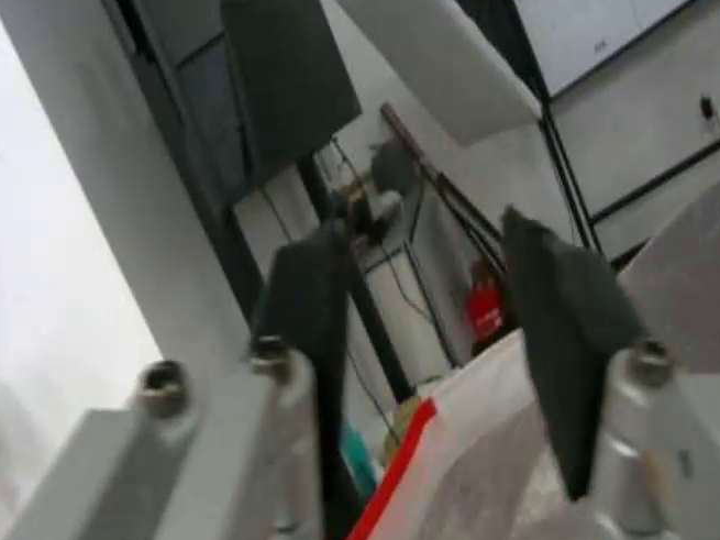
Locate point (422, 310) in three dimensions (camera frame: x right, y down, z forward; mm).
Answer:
(244, 115, 2039)

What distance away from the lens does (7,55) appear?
74.9 centimetres

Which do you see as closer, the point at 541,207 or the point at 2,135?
the point at 2,135

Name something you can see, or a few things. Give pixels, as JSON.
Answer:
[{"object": "takeout bag", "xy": [514, 488]}]

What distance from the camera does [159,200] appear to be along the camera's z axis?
921 millimetres

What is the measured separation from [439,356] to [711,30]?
1.880 meters

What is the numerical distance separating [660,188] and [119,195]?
2.741m

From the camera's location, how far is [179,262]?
3.038 ft

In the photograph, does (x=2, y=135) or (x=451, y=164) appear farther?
(x=451, y=164)

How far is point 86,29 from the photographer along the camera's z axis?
35.08 inches

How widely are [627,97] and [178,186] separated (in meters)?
2.457

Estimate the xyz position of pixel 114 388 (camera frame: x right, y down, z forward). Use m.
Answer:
(-0.380, 0.138, 0.856)

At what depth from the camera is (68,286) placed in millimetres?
823

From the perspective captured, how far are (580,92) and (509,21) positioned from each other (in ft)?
4.020

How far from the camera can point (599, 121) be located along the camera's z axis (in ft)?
8.892

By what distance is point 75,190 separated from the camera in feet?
2.561

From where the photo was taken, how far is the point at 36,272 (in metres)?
0.825

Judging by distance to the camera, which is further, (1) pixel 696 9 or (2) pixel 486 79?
(1) pixel 696 9
